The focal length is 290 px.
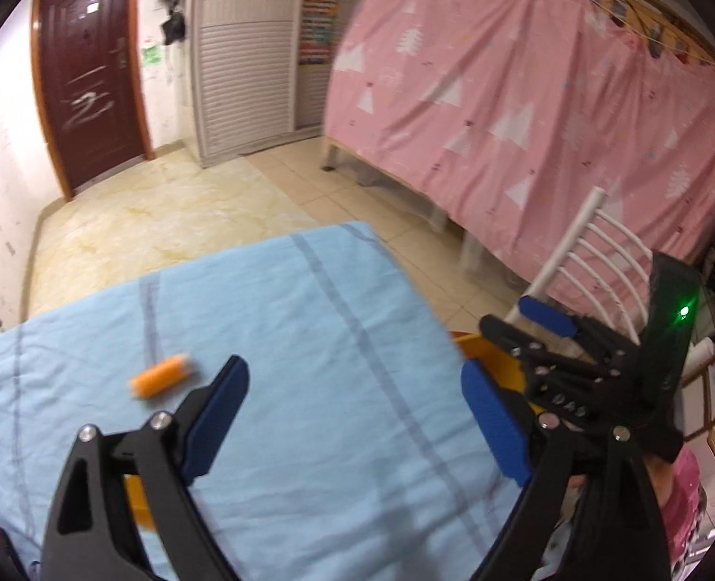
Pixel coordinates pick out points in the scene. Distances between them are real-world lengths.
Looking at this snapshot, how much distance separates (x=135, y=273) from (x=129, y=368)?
130.1 cm

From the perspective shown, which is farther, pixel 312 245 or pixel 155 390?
pixel 312 245

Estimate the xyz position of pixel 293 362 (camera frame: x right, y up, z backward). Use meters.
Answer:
(-0.048, -0.054, -0.211)

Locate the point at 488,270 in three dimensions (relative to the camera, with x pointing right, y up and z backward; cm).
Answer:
(66.4, 9.9, -137.5)

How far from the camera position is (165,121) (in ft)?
5.55

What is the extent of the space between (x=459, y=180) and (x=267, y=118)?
1496 millimetres

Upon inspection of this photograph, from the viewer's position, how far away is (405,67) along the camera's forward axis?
3.615 feet

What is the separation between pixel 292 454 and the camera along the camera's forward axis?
0.17m

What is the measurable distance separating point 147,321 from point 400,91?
1.45 meters

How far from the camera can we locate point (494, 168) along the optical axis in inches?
41.66

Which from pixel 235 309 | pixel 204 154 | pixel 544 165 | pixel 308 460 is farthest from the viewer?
pixel 204 154

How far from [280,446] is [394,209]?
5.265 feet

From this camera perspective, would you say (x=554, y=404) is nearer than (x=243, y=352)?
Yes

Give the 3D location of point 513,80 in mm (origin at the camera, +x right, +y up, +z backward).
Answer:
(650, 861, -840)

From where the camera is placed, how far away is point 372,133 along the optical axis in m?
1.40

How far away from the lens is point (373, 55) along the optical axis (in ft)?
3.80

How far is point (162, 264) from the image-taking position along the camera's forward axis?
1.18 m

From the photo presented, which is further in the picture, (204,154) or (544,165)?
(204,154)

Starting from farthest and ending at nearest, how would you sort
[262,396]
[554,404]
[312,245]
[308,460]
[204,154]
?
[204,154] > [312,245] > [262,396] > [308,460] > [554,404]

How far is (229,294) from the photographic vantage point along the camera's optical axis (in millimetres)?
239

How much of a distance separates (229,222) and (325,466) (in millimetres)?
1488

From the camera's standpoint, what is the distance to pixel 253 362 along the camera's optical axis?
20.6 centimetres

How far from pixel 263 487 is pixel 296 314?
0.457ft
